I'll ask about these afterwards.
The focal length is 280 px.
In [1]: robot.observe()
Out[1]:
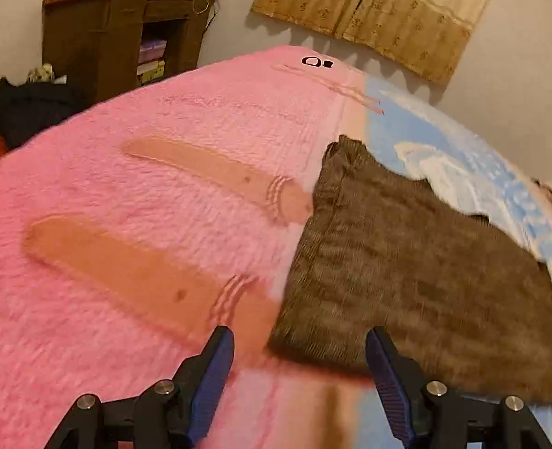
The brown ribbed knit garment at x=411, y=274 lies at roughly 0.190 meters from the camera.
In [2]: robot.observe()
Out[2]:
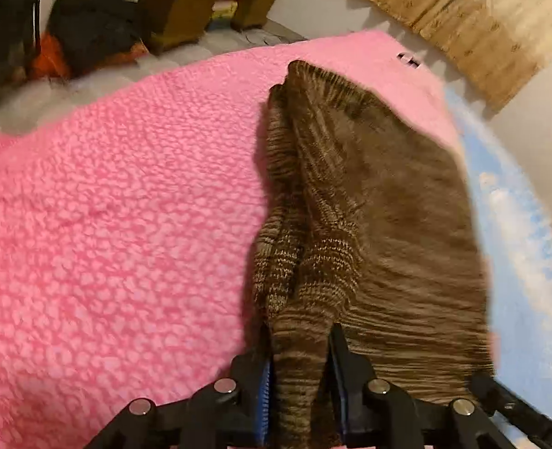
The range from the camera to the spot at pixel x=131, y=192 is 0.131 meters.
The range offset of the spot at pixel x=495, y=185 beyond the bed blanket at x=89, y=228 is 0.392 meters.
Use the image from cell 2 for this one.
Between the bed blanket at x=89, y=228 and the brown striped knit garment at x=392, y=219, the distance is 0.178 meters.
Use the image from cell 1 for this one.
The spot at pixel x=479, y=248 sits 0.251 meters from the camera.
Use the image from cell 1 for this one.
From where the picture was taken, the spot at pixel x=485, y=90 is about 1.522 meters away.
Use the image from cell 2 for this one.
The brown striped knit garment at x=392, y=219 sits 0.178 meters from the camera.
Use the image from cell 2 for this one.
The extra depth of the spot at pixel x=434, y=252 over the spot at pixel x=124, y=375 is 0.091 meters.
